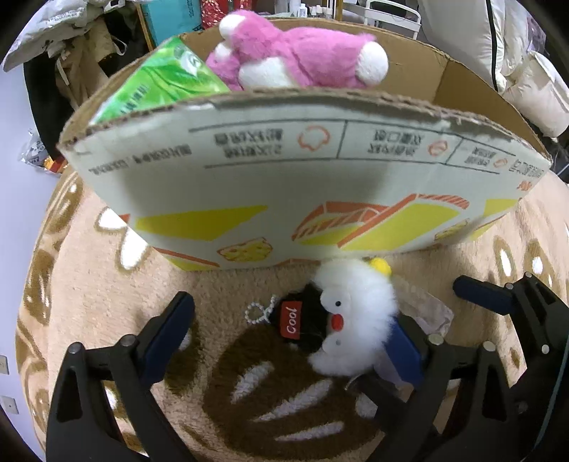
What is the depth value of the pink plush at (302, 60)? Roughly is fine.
about 7 cm
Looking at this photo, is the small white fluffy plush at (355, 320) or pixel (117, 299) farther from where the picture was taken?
pixel (117, 299)
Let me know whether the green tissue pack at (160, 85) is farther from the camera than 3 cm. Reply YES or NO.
YES
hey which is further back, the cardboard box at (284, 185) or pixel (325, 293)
pixel (325, 293)
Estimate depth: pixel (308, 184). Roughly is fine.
about 6 cm
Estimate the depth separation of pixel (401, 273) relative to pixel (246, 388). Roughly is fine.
about 3 cm
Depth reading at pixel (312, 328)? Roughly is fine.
about 9 cm
